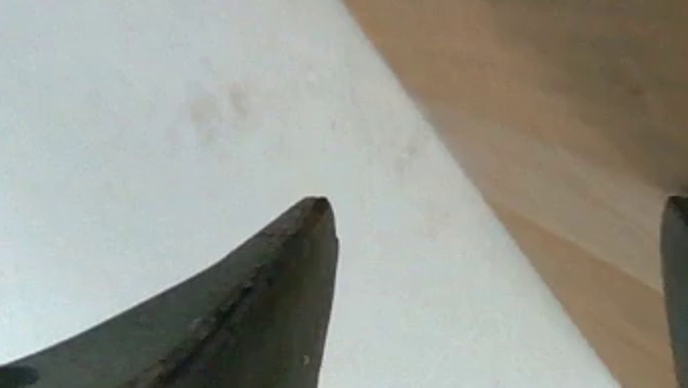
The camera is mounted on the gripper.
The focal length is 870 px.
At what distance from the camera does point <405, 53> appear? In metres, please. A rough figure will do. -> I'd estimate 0.26 meters.
Quick sanity check: point <146, 318> more than 0.05 meters out from the camera? (Y/N) -> Y
Of point <73, 217> and point <146, 314>, which one is farther from the camera? -> I think point <73, 217>.
What's the range from the camera to point <417, 122>? In metres, please. A rough figure will do. -> Estimated at 0.30 meters.
Say the depth of point <31, 79>. In metres, please. A rough figure will do. -> Estimated at 0.26 meters.
What's the z-distance of point <181, 57> from the camera? In metres, please. A rough figure will do. -> The camera is 0.27 meters from point <181, 57>.
